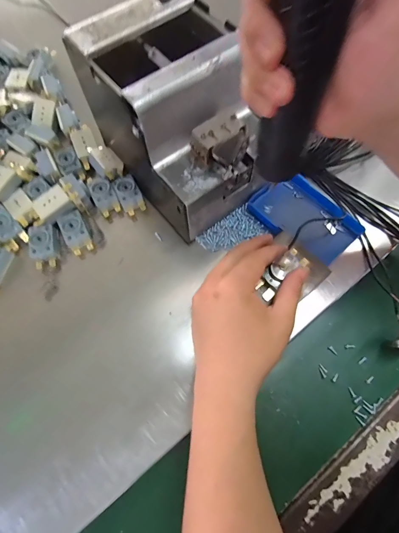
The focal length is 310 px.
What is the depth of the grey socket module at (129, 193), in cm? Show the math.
Edges: (116, 179), (134, 215)
Real size ≈ 4.9 cm
Size in pixels = √((134 - 116)² + (215 - 179)²) = 40 px
Depth = focal length × real size / size in pixels = 310 × 4.9 / 40 = 38.0 cm
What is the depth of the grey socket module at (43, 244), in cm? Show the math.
Edges: (41, 225), (41, 270)
Real size ≈ 4.9 cm
Size in pixels = 270 - 225 = 45 px
Depth = focal length × real size / size in pixels = 310 × 4.9 / 45 = 33.8 cm
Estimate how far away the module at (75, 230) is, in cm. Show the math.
Edges: (62, 215), (81, 256)
Real size ≈ 5.0 cm
Size in pixels = √((81 - 62)² + (256 - 215)²) = 45 px
Depth = focal length × real size / size in pixels = 310 × 5.0 / 45 = 34.4 cm
